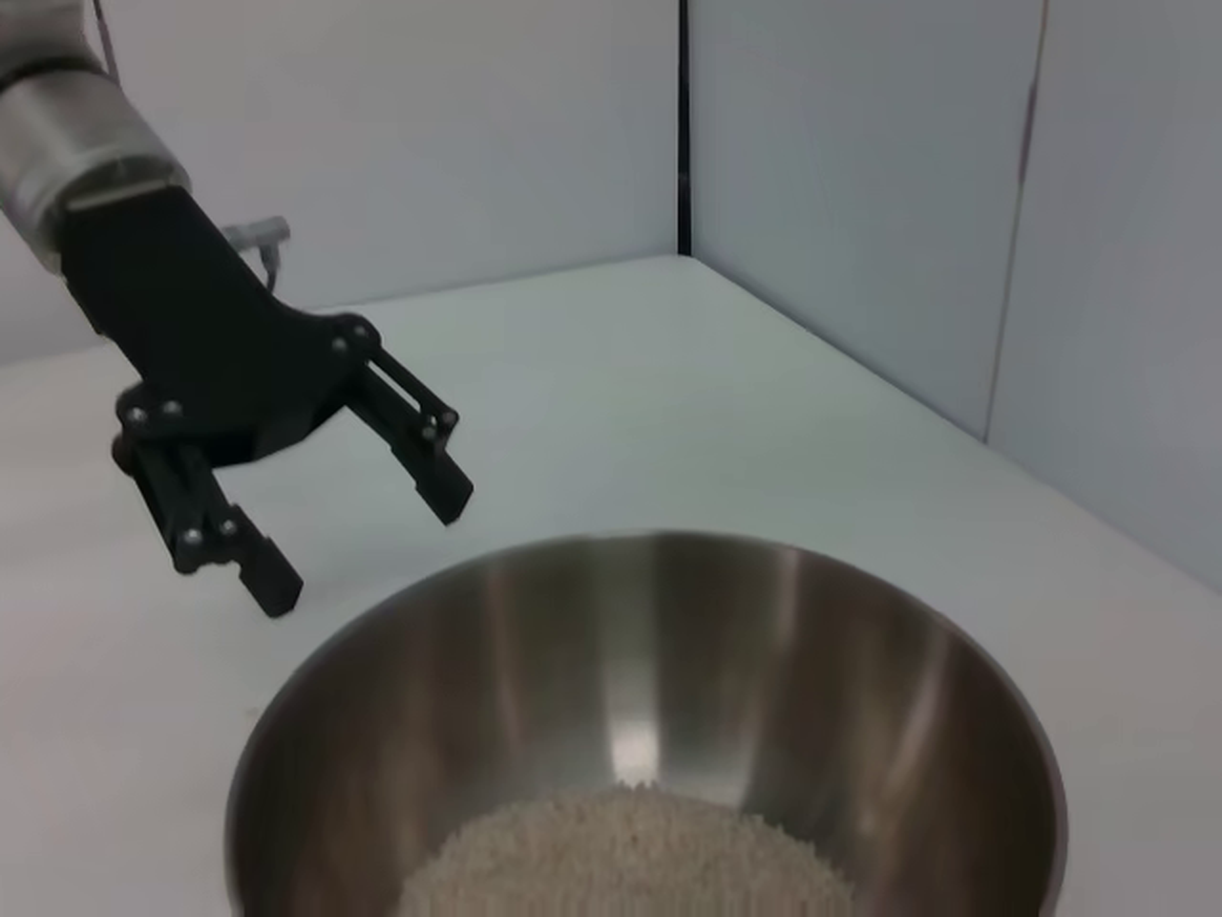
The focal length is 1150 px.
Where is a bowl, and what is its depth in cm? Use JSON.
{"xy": [650, 633], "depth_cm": 43.4}
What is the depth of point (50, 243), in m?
0.39
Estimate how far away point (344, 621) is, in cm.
53.5
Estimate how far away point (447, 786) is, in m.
0.41
